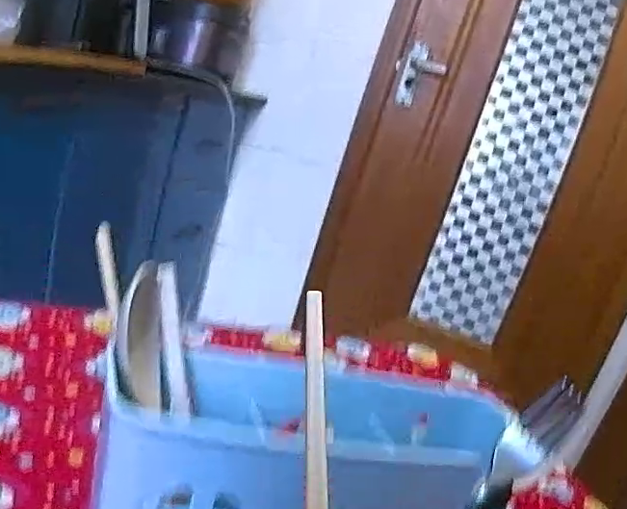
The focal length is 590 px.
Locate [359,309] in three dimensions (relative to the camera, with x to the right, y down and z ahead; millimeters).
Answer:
(128, 152, 1655)

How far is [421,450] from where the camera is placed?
213 mm

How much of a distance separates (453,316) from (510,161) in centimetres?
45.9

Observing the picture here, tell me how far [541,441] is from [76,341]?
341mm

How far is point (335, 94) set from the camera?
159.3 cm

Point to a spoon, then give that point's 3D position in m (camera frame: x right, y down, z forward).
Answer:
(141, 335), at (-0.065, 0.029, 0.217)

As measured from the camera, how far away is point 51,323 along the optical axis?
449mm

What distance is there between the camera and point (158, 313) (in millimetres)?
225

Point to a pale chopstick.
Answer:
[316,440]

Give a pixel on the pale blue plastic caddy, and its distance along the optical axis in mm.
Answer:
(237,478), 190 mm

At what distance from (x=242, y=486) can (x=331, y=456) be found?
33 mm

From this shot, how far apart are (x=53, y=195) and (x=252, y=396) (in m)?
0.81

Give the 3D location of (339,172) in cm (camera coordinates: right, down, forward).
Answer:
(6.8, -22.4, 160.7)

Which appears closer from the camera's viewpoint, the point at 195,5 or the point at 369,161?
the point at 195,5

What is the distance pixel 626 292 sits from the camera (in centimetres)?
147.2

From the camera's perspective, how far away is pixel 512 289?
156.2 cm

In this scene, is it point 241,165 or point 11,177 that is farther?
point 241,165

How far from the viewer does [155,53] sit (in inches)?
55.31

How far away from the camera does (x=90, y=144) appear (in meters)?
0.98

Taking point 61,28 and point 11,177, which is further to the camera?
point 61,28
